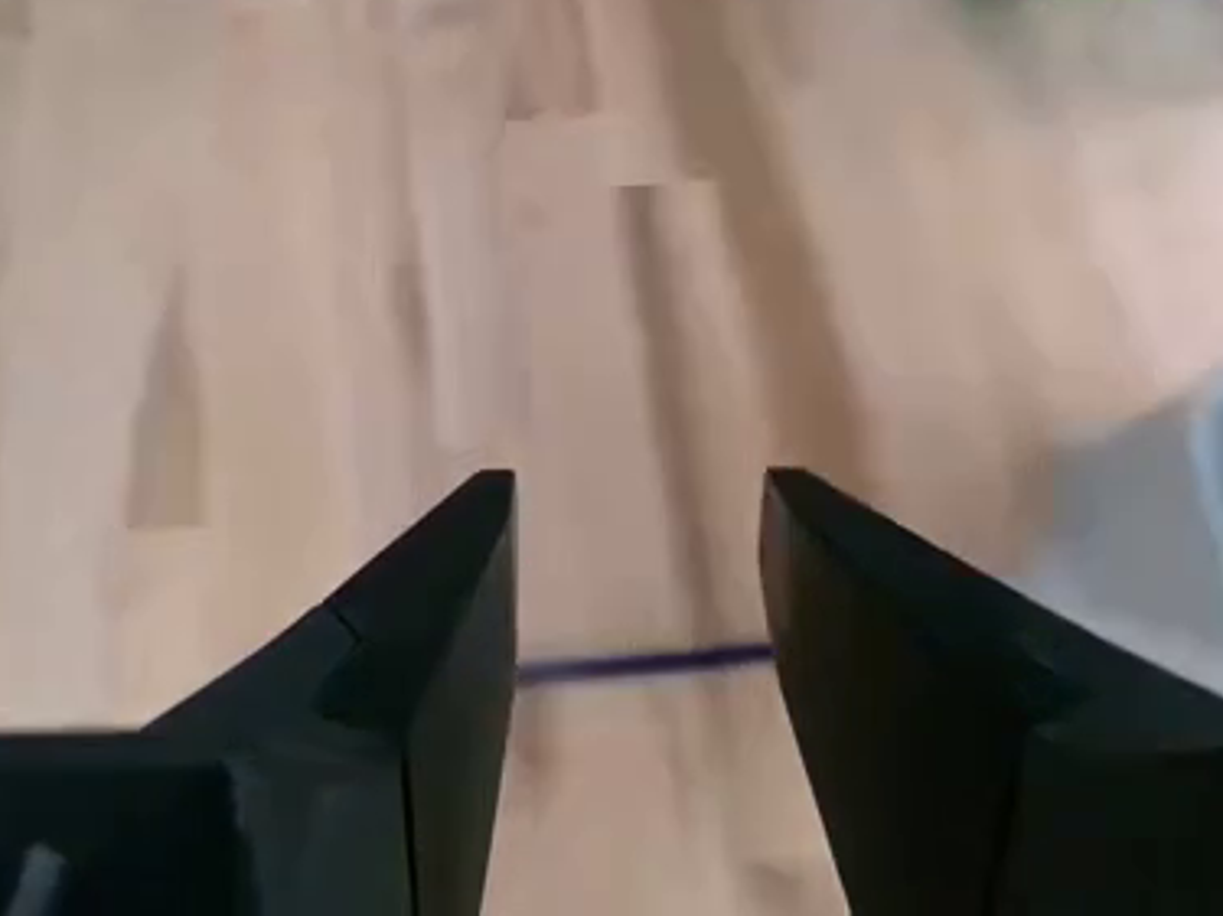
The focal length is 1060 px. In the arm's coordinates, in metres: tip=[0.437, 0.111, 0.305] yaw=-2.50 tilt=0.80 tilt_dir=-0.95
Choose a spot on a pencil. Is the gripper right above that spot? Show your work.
Pencil: pixel (634, 666)
Spot straight below the gripper: (568, 736)
Error right in the image ≈ 0.025 m
Error up in the image ≈ 0.025 m
Image right, in the arm's axes = (cos(yaw), sin(yaw)) = (cos(-2.50), sin(-2.50)) = (-0.801, -0.598)
Image up, in the arm's axes = (-sin(yaw), cos(yaw)) = (0.598, -0.801)
Move = error right · image right + error up · image up = 0.025 · (-0.801, -0.598) + 0.025 · (0.598, -0.801) = (-0.005, -0.035) m
New position = tip + move = (0.437, 0.111) + (-0.005, -0.035) = (0.432, 0.076) m
Length of the move = √((-0.005)² + (-0.035)²) = 0.035 m
Lined up (within 0.02 m)? 0.035 ≥ 0.02, so no
